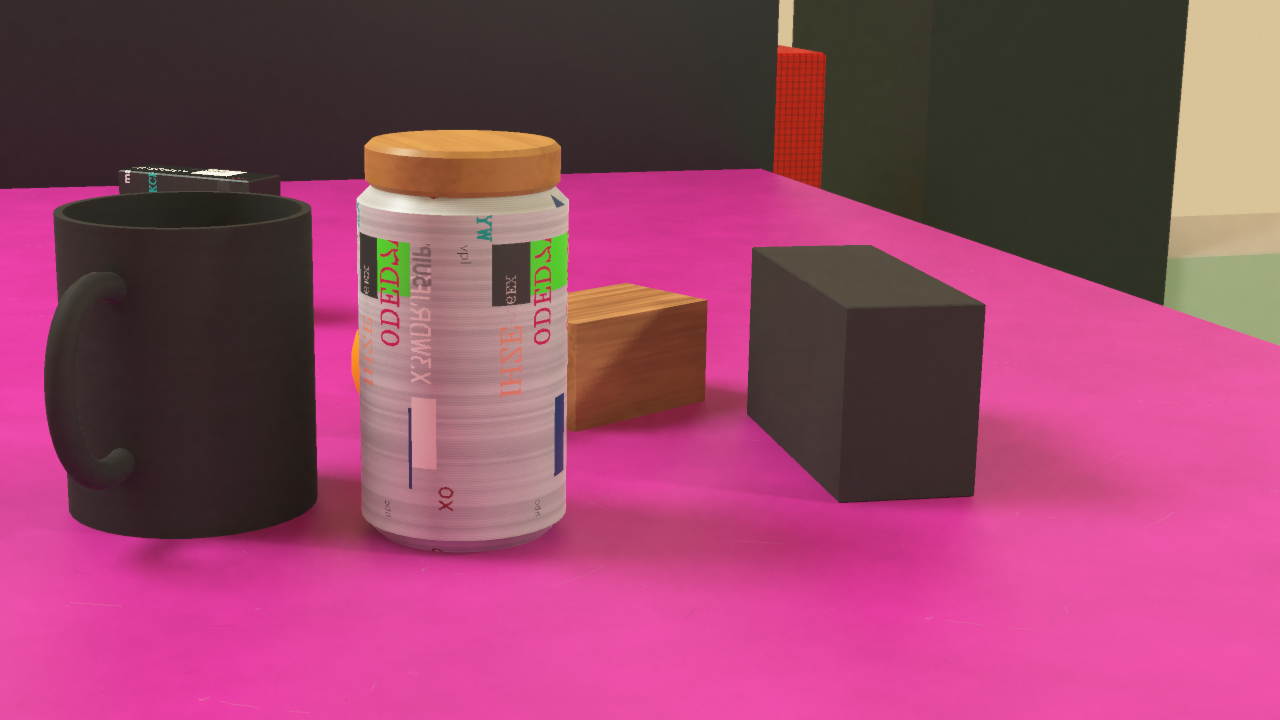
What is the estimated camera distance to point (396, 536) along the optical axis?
64.1 cm

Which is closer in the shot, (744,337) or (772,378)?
(772,378)

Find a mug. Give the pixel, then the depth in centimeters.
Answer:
(184, 362), 63.4 centimeters

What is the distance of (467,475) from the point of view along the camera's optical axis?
627mm

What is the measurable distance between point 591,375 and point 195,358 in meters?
0.20

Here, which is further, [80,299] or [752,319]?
[752,319]

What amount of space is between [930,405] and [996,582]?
0.10 metres

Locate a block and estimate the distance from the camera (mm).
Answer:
(866, 371), 691 mm

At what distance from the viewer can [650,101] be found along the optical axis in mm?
1582

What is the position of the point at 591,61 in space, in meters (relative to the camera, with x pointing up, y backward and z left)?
(0.246, -1.558, 0.040)

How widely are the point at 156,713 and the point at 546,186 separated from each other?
216 millimetres

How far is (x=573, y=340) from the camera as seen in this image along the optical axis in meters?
0.78

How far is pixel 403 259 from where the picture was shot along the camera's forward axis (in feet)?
2.02

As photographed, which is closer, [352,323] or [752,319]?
[752,319]

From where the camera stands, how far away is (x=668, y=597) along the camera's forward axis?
1.973 feet

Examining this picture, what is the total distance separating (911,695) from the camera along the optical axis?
52.9 centimetres

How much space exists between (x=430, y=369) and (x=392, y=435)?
29mm

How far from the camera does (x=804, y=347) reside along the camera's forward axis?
736mm

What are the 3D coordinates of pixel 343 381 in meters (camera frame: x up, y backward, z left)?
(-0.010, -0.868, 0.136)
